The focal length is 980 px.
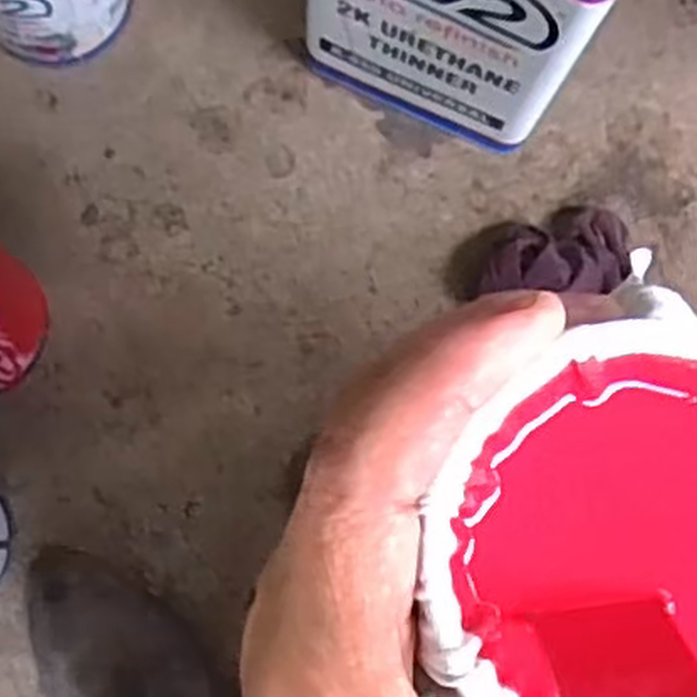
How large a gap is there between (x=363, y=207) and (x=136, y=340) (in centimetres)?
18.3

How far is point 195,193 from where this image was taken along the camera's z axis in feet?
2.287

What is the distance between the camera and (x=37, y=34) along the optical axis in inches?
25.86

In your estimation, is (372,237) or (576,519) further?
(372,237)

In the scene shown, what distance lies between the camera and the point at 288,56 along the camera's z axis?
72.0 cm

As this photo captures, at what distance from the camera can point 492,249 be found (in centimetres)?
68.4

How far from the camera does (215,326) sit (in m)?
0.684

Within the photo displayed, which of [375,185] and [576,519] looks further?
[375,185]

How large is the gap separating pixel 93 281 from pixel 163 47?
17.1 centimetres

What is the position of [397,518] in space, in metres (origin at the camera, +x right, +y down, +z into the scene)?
(0.008, 0.028, 0.158)

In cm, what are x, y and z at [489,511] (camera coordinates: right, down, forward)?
(2.5, 3.0, 17.5)

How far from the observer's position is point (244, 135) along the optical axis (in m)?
0.706

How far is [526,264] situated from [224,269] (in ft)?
0.674

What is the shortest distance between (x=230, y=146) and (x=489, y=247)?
0.192 metres

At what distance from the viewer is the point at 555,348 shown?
17.0 cm

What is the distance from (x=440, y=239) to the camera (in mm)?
705

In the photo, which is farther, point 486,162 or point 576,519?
point 486,162

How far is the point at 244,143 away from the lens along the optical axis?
2.312 ft

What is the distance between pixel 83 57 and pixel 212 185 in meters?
0.122

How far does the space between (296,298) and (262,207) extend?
0.067 m

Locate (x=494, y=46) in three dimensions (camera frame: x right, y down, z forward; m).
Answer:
(0.083, -0.168, 0.584)
